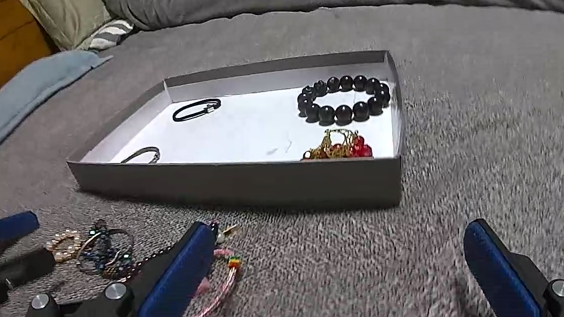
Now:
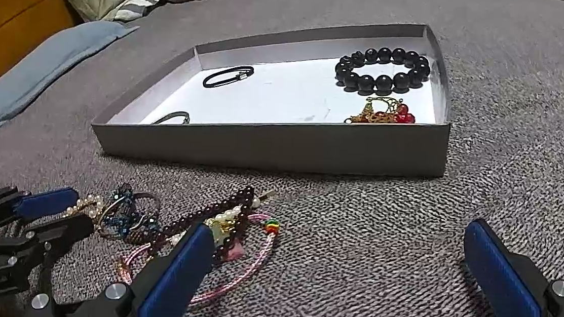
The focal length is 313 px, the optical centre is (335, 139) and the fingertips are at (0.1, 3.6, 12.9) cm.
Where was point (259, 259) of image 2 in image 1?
[222, 293]
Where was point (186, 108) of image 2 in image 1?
[156, 143]
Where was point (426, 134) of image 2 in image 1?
[378, 167]
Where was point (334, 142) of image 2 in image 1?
[292, 177]
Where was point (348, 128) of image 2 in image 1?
[304, 165]
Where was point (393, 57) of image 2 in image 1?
[355, 85]
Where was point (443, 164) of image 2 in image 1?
[398, 194]
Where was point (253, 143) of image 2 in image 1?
[216, 181]
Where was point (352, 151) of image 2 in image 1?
[310, 185]
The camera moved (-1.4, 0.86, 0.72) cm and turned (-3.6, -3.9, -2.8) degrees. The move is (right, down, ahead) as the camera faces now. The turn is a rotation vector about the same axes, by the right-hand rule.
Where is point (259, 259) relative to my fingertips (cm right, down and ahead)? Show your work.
In image 1: (222, 293)
Lens distortion: too large to triangulate
Depth by eye: about 12.9 cm
Right of the camera: about -3.4 cm
Down from the camera: about 5.3 cm
From the fingertips = (right, down, depth) - fingertips = (-3.4, 5.3, 12.9) - (0.1, 3.6, 12.9) = (-3.5, 1.7, 0.0) cm
Would closing now pinch that exact spot? maybe
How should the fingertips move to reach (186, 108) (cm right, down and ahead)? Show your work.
In image 1: (156, 143)
Lens distortion: too large to triangulate
Depth by eye: about 29.6 cm
Right of the camera: about -15.3 cm
Down from the camera: about -3.2 cm
From the fingertips = (right, down, depth) - fingertips = (-15.3, -3.2, 29.6) - (0.1, 3.6, 12.9) = (-15.4, -6.8, 16.7) cm
Would closing now pinch that exact spot? no
